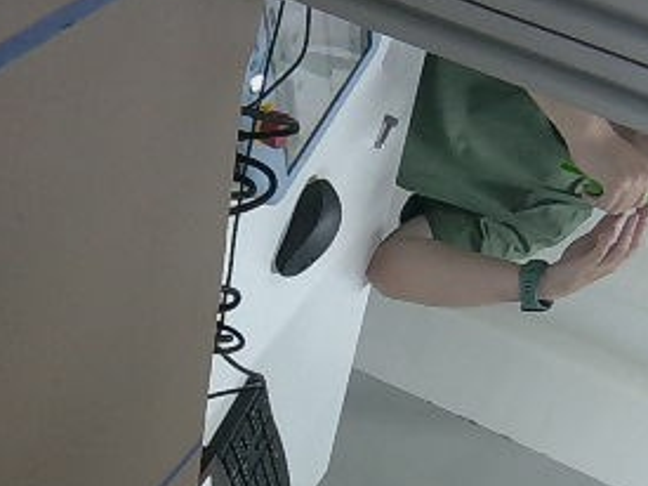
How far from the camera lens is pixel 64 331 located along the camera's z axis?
53.9 centimetres

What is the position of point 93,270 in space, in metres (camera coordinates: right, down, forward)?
(-0.114, 0.014, 0.542)

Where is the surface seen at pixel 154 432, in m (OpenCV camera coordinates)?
(-0.111, 0.124, 0.707)

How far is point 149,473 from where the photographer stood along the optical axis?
0.73 meters

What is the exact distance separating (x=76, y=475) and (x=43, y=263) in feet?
0.57

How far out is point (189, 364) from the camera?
2.357 feet

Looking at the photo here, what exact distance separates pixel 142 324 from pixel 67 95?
0.637 feet

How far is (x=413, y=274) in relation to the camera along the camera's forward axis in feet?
4.91

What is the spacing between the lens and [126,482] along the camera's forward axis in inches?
27.43

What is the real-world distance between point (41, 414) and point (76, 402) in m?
0.03

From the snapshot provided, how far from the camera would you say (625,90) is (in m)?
0.50

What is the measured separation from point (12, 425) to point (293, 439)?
1004 mm

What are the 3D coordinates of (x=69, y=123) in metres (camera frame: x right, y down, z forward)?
(-0.108, -0.050, 0.473)

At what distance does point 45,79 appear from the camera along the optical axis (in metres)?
0.44

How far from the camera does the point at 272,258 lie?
1122 mm

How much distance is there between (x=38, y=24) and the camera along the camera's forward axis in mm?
426
